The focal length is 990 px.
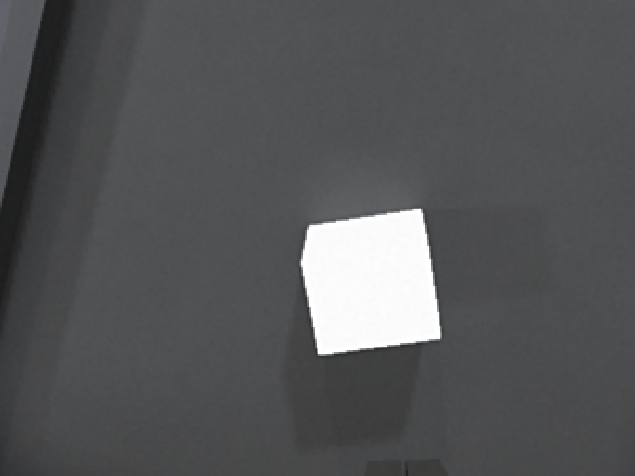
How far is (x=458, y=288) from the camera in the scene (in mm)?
278

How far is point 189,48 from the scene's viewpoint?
0.261 meters

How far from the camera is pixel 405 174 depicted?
0.269 m

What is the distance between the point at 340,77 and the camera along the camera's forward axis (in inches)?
10.30

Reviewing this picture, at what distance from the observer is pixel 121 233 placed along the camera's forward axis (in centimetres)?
27.8

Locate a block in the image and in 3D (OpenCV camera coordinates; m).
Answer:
[370, 282], at (0.013, 0.011, 0.246)

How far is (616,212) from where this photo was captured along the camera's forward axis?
269 millimetres

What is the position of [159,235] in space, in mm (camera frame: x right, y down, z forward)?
(-44, -1, 278)

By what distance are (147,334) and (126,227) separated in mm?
32

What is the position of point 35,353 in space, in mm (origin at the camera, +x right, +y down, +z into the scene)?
(-82, 34, 291)

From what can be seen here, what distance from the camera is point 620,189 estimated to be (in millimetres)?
267

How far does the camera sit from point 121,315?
286 millimetres
